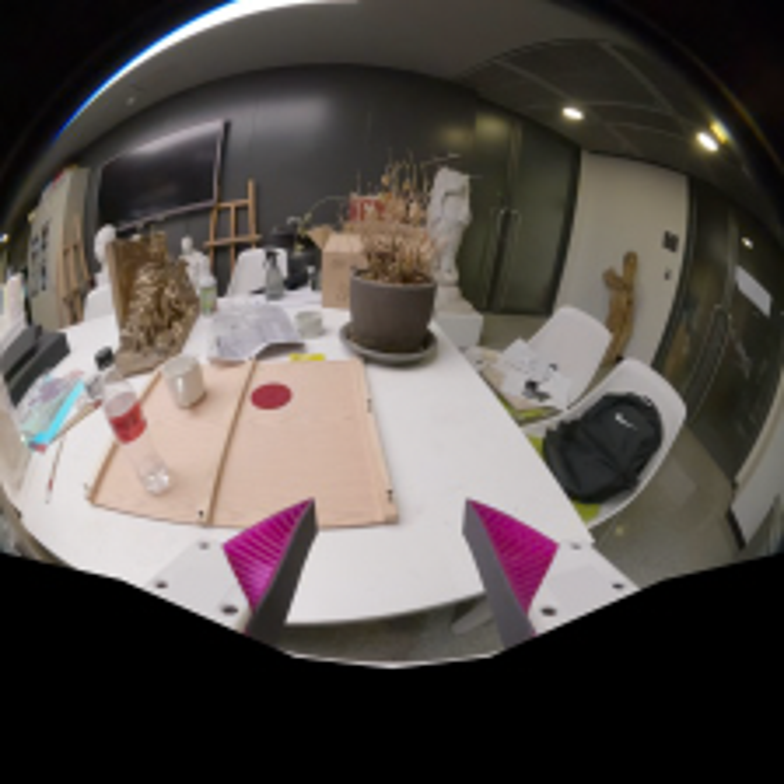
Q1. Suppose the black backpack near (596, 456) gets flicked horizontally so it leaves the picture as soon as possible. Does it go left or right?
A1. Right

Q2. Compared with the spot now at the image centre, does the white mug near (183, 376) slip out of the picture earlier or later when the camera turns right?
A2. Earlier

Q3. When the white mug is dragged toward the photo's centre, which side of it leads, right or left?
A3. Right

